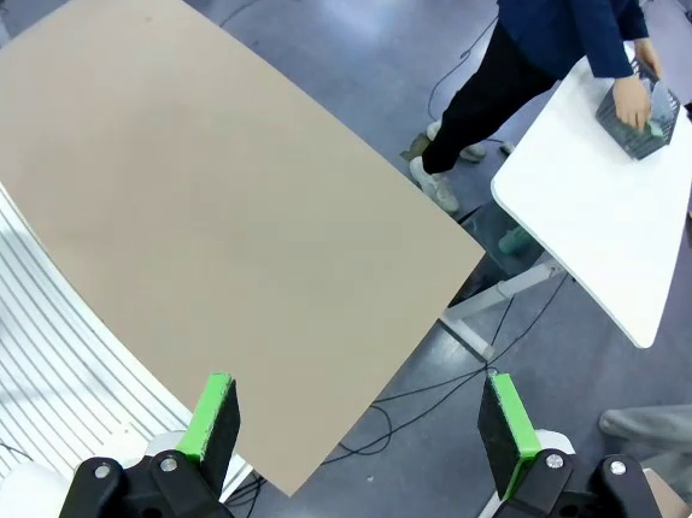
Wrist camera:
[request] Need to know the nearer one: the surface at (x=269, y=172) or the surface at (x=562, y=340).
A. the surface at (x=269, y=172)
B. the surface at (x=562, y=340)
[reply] A
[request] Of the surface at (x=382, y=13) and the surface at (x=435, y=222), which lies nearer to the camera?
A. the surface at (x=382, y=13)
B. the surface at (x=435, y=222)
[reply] B
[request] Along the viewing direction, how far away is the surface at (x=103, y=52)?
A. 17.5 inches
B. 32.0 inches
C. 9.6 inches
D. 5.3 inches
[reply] B
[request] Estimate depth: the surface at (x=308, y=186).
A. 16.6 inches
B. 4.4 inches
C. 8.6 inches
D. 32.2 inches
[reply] D
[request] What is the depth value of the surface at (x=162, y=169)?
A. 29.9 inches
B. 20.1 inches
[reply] A
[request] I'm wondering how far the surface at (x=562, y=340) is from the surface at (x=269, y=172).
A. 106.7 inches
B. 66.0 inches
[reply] B
